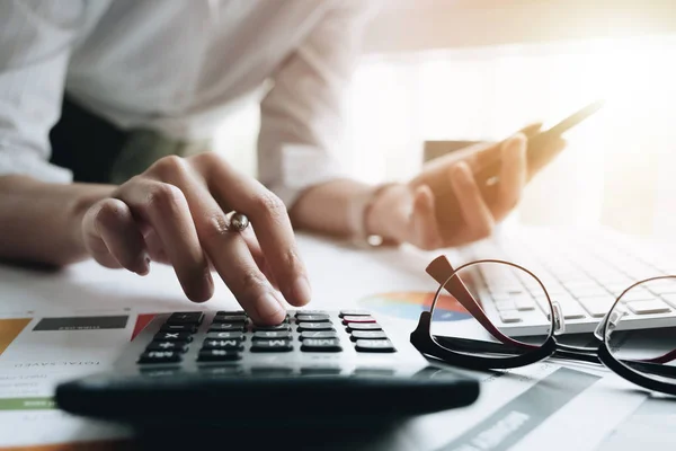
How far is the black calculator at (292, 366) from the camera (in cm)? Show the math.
Opposite edges: (55, 387), (480, 387)
True size ≈ 12.8 cm
Size in the image = 480 - 55 = 425 px
Focal length ≈ 540 px
Depth = focal length · true size / size in the image = 540 · 12.8 / 425 = 16.3 cm
